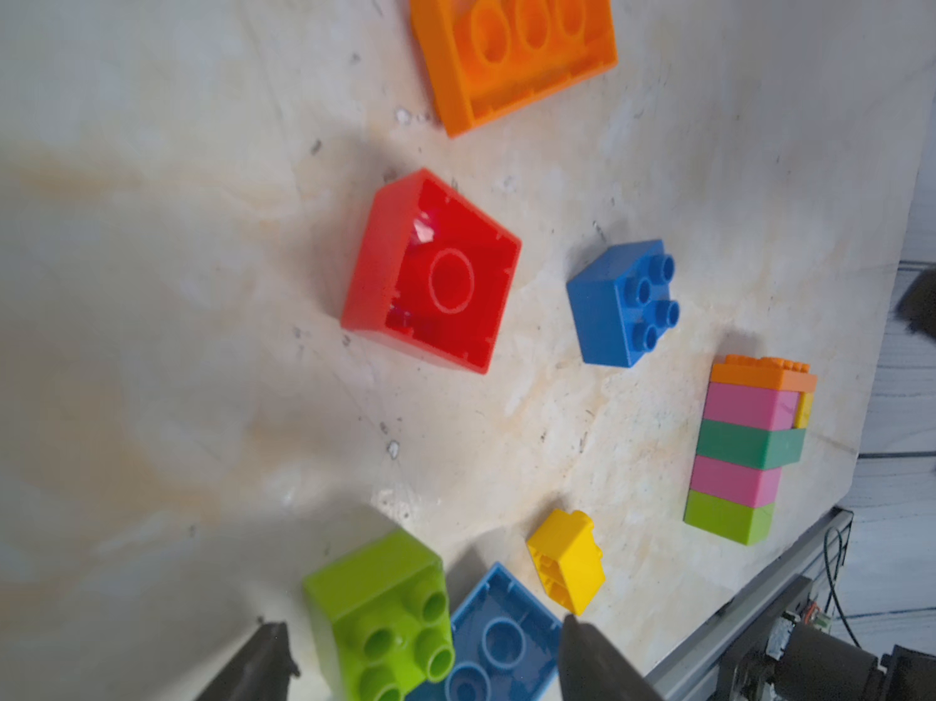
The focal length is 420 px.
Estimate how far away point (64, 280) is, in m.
0.071
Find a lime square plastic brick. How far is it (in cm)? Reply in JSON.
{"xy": [378, 596], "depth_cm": 9.6}
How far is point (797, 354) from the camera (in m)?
0.306
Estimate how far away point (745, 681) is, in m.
0.314
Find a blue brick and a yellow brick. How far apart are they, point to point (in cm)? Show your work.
Blue brick: at (624, 308), depth ~ 13.7 cm
Yellow brick: at (566, 554), depth ~ 14.7 cm
Offset across the image ~ 7.9 cm
Depth offset = 14.7 - 13.7 = 1.0 cm
Total distance = sqrt(offset across the image**2 + depth offset**2) = sqrt(7.9**2 + 1.0**2) = 8.0 cm
